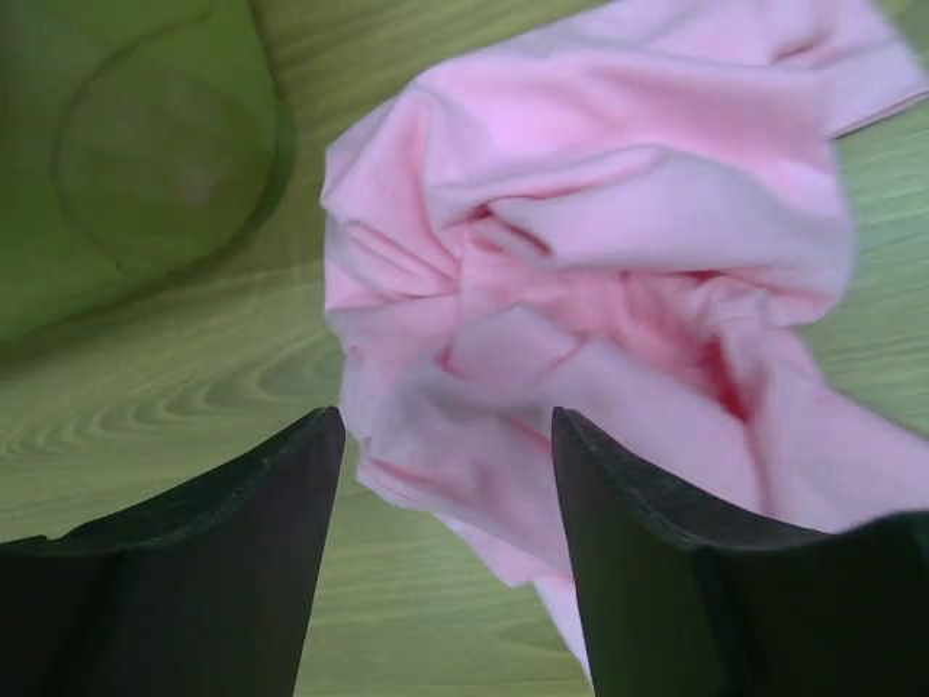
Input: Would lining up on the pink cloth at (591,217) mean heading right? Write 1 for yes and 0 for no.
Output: 1
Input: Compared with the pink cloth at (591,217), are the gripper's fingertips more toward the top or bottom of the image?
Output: bottom
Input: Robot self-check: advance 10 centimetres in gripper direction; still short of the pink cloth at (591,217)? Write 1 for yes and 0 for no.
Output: 0
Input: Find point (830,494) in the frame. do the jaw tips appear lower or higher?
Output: higher
